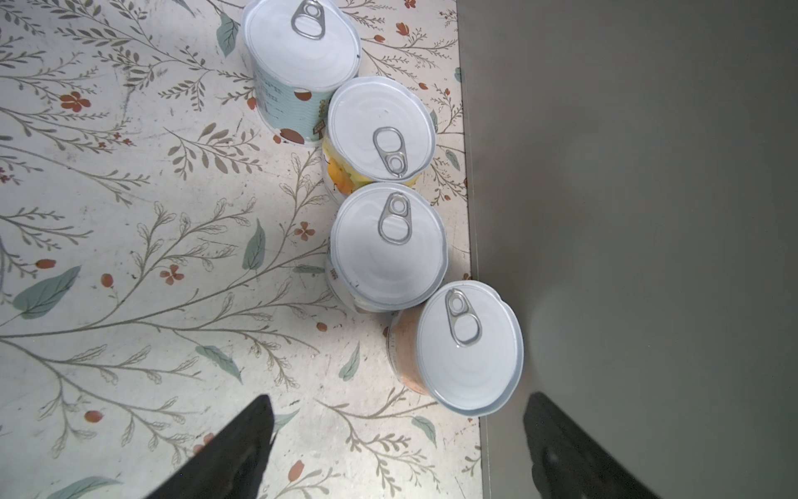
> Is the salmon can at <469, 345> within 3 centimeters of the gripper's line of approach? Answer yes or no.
No.
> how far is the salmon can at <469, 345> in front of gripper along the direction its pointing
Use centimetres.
6.7 centimeters.
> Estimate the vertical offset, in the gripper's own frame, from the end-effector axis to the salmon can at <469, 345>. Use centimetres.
Down: 3.9 centimeters.
